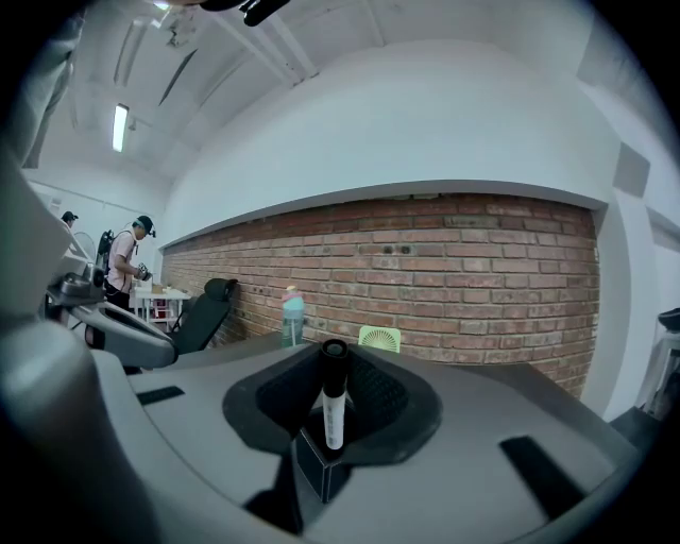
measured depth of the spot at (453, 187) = 49.0 centimetres
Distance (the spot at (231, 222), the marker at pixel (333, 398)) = 129.4 centimetres
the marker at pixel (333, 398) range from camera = 9.9 centimetres
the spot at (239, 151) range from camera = 110.6 centimetres
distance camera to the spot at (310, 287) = 79.0 centimetres
